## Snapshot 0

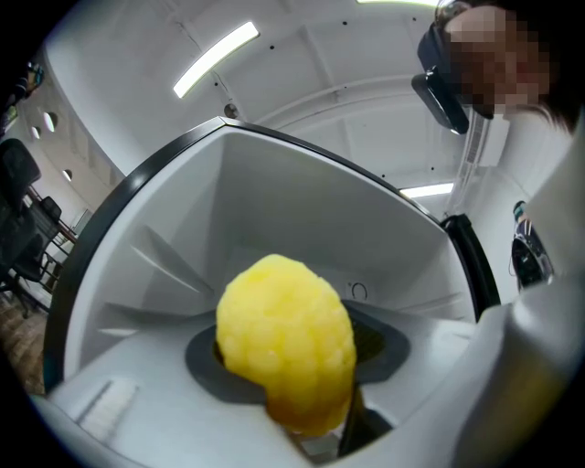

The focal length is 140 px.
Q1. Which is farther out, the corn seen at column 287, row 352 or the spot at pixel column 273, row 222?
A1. the spot at pixel column 273, row 222

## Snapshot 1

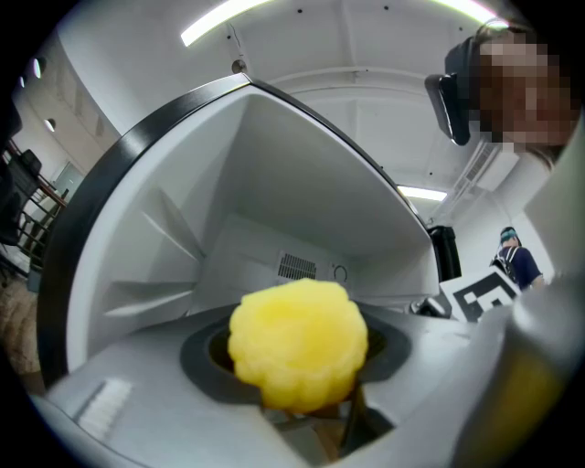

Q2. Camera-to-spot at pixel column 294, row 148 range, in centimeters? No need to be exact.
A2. approx. 12 cm

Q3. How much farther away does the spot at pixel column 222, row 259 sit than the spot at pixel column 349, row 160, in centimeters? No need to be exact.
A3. approx. 10 cm

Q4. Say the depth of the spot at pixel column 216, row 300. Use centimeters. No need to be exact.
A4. approx. 20 cm

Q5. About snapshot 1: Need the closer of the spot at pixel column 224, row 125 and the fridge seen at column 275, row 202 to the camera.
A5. the spot at pixel column 224, row 125

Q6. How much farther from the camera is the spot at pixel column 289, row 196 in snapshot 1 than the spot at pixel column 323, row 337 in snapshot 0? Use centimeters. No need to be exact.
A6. 12 cm

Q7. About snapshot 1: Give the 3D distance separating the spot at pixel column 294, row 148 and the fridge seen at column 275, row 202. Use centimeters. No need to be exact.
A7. approx. 10 cm

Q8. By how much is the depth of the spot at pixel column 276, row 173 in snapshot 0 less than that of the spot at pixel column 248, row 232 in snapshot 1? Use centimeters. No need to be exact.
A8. 12 cm

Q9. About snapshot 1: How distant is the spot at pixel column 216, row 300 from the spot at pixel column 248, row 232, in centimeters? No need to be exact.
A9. approx. 13 cm

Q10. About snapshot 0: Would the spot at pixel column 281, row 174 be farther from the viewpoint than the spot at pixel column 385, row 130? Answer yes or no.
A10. no

